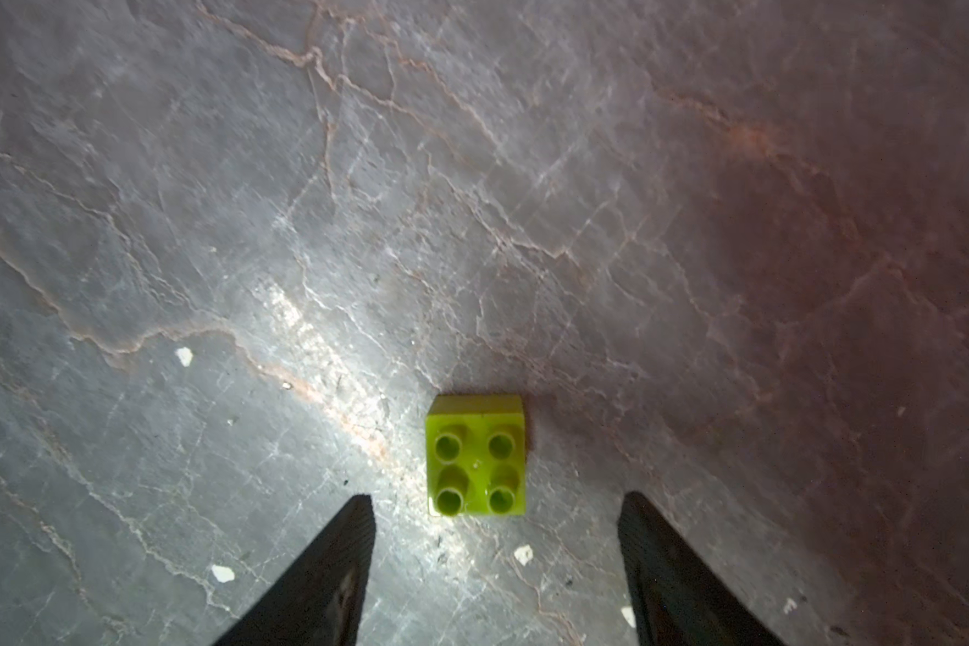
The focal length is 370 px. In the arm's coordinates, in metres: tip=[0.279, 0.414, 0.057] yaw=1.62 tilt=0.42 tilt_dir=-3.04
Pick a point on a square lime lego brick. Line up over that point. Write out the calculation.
Square lime lego brick: pixel (474, 427)
Spot straight below the gripper: (497, 481)
Gap right in the picture ≈ -0.007 m
Gap up in the picture ≈ 0.014 m
Picture right, in the arm's axes = (cos(yaw), sin(yaw)) = (cos(1.62), sin(1.62)) = (-0.049, 0.999)
Picture up, in the arm's axes = (-sin(yaw), cos(yaw)) = (-0.999, -0.049)
Move = gap right * picture right + gap up * picture up = -0.007 * (-0.049, 0.999) + 0.014 * (-0.999, -0.049) = (-0.014, -0.008) m
Target = tip + move = (0.279, 0.414) + (-0.014, -0.008) = (0.265, 0.406) m
Length of the move = sqrt((-0.014)^2 + (-0.008)^2) = 0.016 m
Lined up before the move (within 0.02 m)? 0.016 < 0.02, so yes
